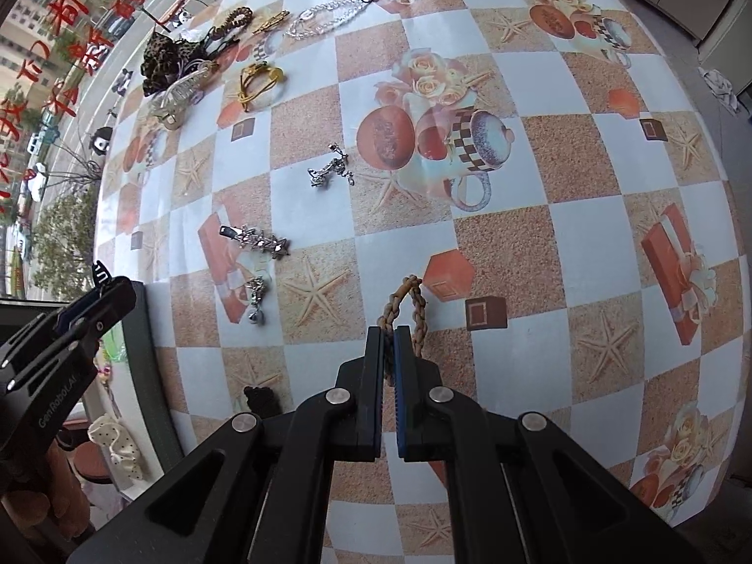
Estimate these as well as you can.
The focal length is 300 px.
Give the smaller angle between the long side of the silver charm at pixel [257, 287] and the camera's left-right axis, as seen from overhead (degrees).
Around 87°
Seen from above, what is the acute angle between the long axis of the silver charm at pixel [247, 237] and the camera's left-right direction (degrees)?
Around 18°
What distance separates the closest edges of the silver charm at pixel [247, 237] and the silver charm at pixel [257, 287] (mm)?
Around 17 mm
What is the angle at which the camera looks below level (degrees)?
Around 76°
